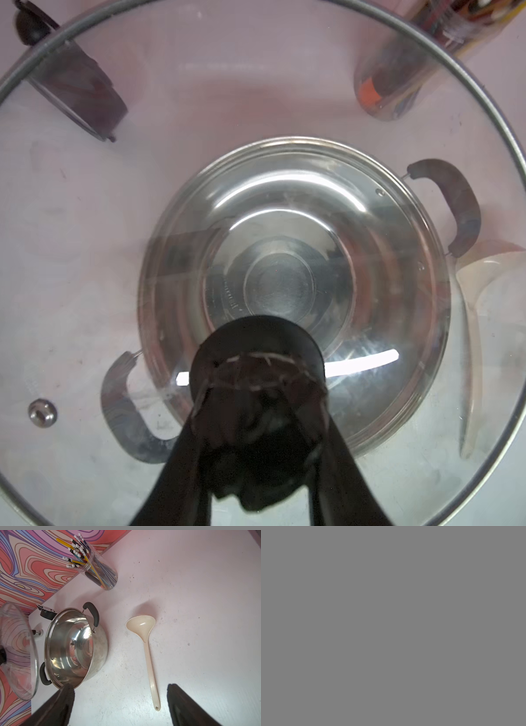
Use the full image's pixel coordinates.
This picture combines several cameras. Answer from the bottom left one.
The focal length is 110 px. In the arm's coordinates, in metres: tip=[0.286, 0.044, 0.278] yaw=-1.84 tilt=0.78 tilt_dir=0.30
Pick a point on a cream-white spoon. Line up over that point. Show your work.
Cream-white spoon: pixel (149, 658)
Where the gripper would land: (164, 660)
Error right in the image ≈ -0.046 m
Error up in the image ≈ 0.003 m
Image right, in the arm's axes = (cos(yaw), sin(yaw)) = (cos(-1.84), sin(-1.84)) = (-0.266, -0.964)
Image up, in the arm's axes = (-sin(yaw), cos(yaw)) = (0.964, -0.266)
Move = error right × image right + error up × image up = -0.046 × (-0.266, -0.964) + 0.003 × (0.964, -0.266) = (0.015, 0.044) m
New position = tip + move = (0.286, 0.044) + (0.015, 0.044) = (0.301, 0.088) m
Length of the move = √(0.015² + 0.044²) = 0.046 m
Already lined up (within 0.02 m)? 0.046 ≥ 0.02, so no
